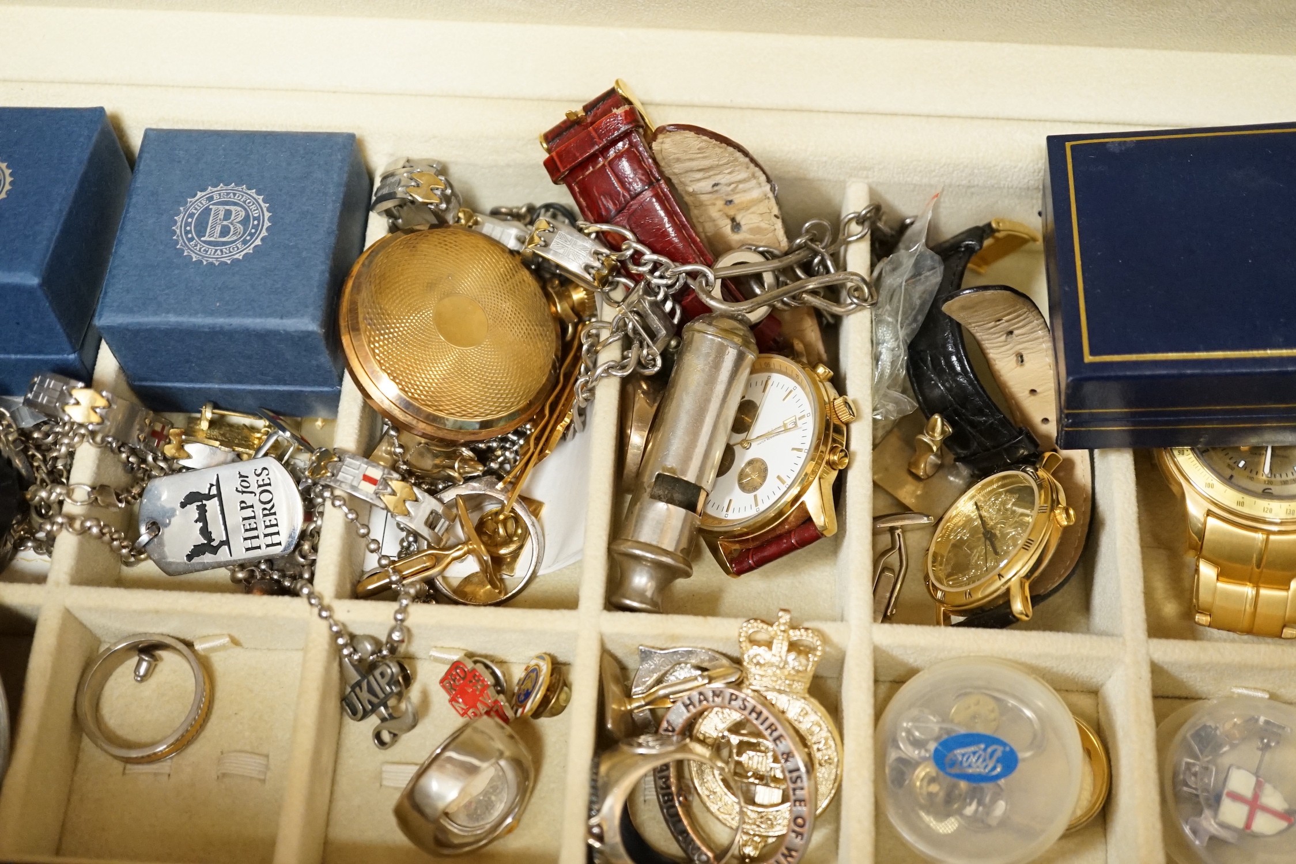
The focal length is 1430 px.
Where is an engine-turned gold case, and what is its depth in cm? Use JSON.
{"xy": [448, 334], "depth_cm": 37.7}
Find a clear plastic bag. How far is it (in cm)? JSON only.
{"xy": [902, 315], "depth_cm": 39.4}
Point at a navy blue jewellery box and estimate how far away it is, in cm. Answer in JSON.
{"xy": [236, 270], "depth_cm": 37.7}
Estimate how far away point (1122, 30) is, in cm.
40.8
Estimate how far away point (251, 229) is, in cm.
38.4
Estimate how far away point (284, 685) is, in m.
0.37
